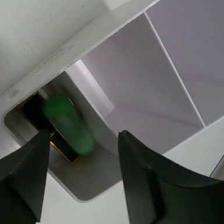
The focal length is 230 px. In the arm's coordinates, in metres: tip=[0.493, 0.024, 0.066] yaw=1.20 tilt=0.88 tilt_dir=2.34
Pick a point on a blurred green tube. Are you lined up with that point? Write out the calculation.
Blurred green tube: pixel (70, 126)
Where the gripper would land, going straight down: (61, 126)
Gap right in the image: about 0.008 m
Gap up in the image: about -0.001 m
Image right, in the arm's axes = (cos(yaw), sin(yaw)) = (cos(1.20), sin(1.20)) = (0.362, 0.932)
Image up, in the arm's axes = (-sin(yaw), cos(yaw)) = (-0.932, 0.362)
Move = gap right * image right + gap up * image up = 0.008 * (0.362, 0.932) + (-0.001) * (-0.932, 0.362) = (0.004, 0.007) m
New position = tip + move = (0.493, 0.024) + (0.004, 0.007) = (0.497, 0.031) m
Length of the move = sqrt(0.004^2 + 0.007^2) = 0.008 m
Lined up (within 0.02 m)? 0.008 < 0.02, so yes
